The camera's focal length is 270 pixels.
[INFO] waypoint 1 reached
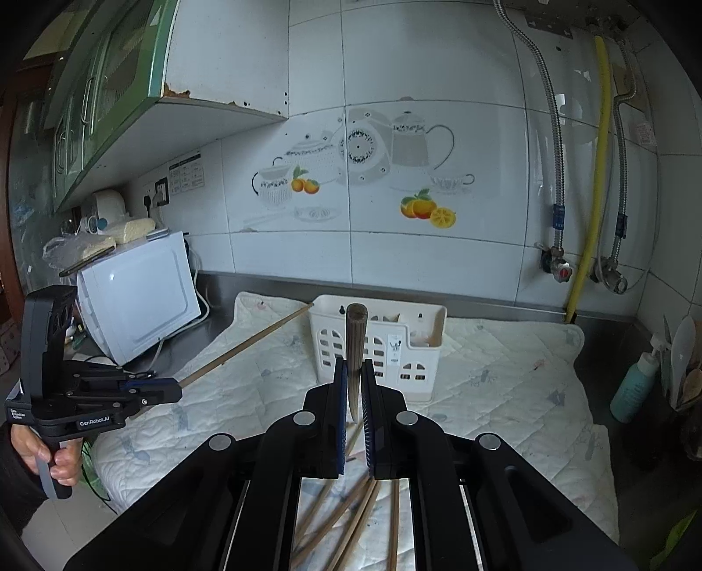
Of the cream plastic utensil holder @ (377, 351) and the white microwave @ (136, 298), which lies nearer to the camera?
The cream plastic utensil holder
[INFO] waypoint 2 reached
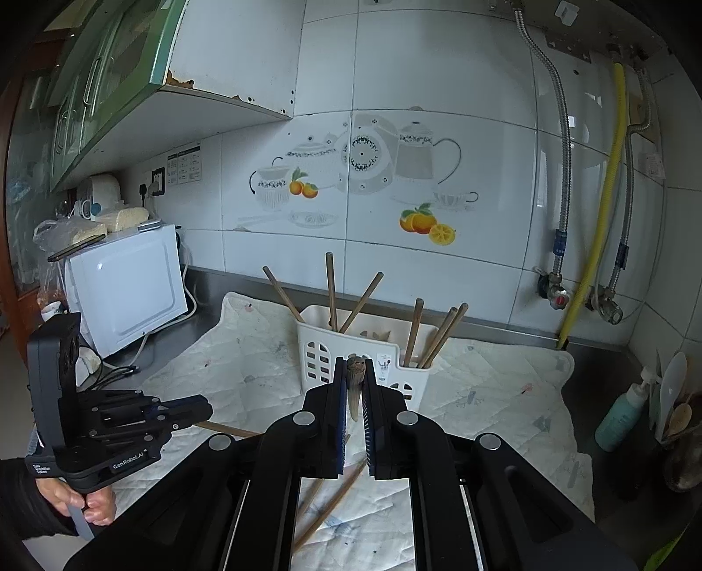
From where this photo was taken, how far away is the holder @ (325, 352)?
369 millimeters
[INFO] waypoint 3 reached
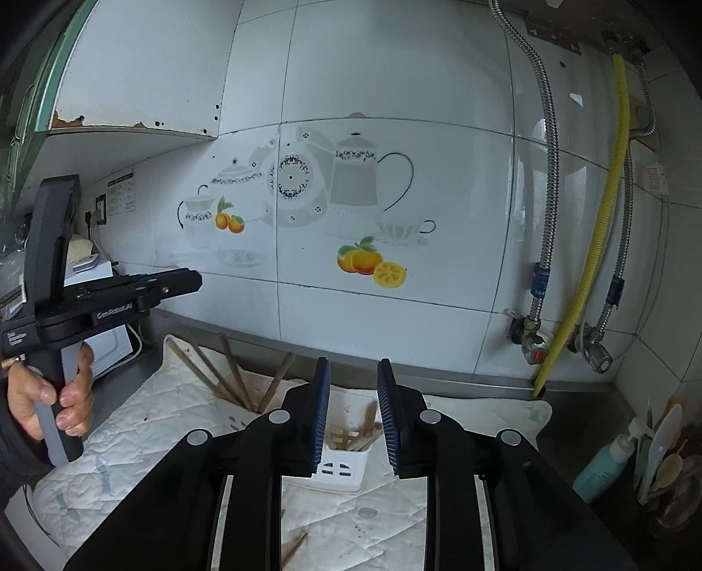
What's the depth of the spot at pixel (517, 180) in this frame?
282 millimeters
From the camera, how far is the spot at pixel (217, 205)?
406 millimeters
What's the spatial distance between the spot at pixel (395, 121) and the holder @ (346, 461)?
430 millimeters
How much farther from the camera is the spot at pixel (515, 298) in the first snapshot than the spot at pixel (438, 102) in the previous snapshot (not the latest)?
94 millimeters
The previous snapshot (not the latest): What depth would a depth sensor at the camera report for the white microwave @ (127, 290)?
462 millimeters
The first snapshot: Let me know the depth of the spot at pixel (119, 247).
515 millimeters
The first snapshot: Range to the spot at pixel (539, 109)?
290 millimeters
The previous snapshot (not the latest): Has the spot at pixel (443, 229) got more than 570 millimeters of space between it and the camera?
No
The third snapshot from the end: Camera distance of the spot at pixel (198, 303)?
670 millimeters
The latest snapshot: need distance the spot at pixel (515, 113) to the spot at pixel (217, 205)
486 millimeters
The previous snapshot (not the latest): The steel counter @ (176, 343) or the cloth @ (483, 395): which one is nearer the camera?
The cloth
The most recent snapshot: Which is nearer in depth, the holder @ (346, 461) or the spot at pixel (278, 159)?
The holder @ (346, 461)
